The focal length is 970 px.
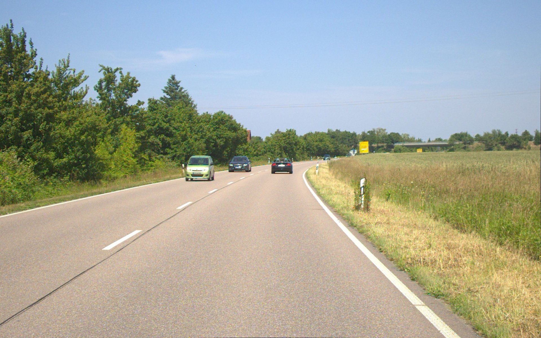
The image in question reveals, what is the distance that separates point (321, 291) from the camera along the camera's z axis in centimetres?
1093

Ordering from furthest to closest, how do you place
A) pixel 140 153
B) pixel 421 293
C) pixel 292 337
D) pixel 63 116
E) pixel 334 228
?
pixel 140 153
pixel 63 116
pixel 334 228
pixel 421 293
pixel 292 337

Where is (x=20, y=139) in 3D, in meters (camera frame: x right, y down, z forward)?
(-11.00, -1.18, 42.77)

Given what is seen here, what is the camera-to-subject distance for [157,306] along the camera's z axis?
9768 millimetres

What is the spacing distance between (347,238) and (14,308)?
9.02m

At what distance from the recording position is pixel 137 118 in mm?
70764

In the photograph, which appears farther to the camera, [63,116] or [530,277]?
[63,116]

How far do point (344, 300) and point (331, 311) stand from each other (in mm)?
684

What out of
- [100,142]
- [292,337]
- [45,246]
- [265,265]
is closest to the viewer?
[292,337]

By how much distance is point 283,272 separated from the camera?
12.7 m

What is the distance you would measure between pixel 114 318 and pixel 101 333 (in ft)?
2.53

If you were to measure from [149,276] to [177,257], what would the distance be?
2215 millimetres

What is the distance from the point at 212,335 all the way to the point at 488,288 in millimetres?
3679

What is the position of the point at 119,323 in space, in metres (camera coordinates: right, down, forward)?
(-1.35, 1.42, 8.77)

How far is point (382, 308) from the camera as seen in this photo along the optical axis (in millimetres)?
9720

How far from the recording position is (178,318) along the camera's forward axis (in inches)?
354

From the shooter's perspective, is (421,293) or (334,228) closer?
(421,293)

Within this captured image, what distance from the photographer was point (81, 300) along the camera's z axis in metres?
10.1

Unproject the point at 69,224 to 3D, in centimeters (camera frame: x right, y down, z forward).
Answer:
(-431, 127, 2090)

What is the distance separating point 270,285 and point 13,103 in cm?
3405

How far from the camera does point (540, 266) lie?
43.0ft

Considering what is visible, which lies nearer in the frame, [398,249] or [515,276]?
[515,276]

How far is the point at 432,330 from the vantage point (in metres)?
8.53
